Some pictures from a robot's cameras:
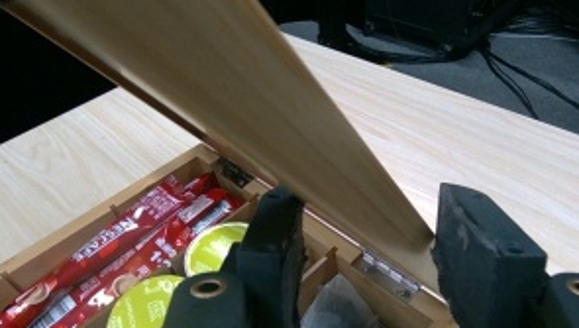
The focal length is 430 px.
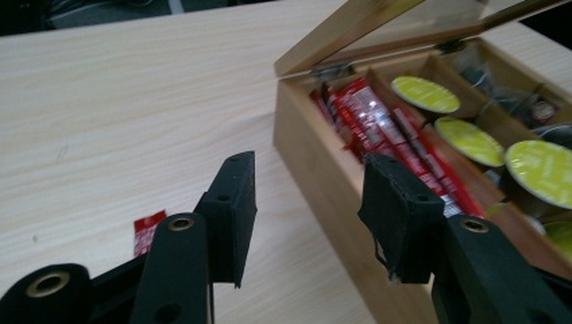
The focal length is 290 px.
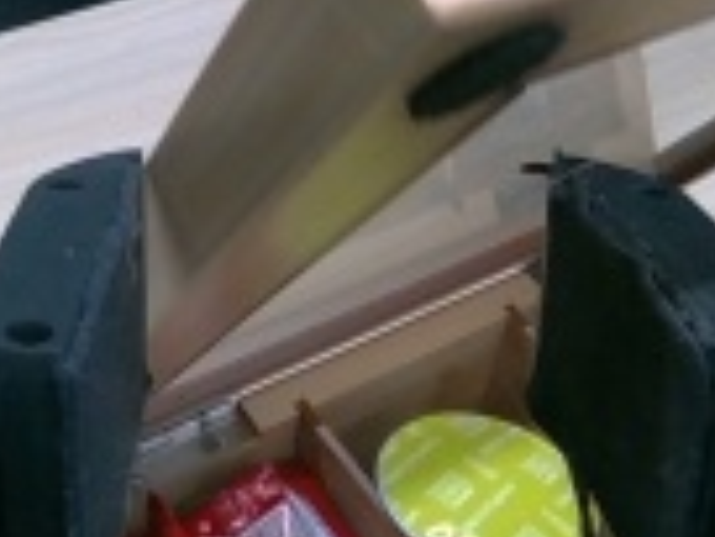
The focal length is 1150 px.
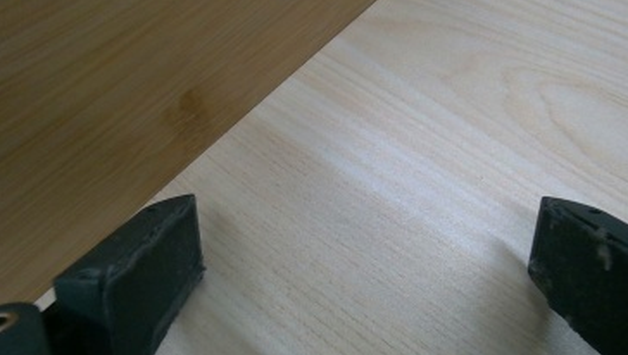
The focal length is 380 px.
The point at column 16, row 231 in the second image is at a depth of 21 cm.
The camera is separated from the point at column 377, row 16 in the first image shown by 176 cm.
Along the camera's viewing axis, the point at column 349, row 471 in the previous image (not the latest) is 28 cm out.
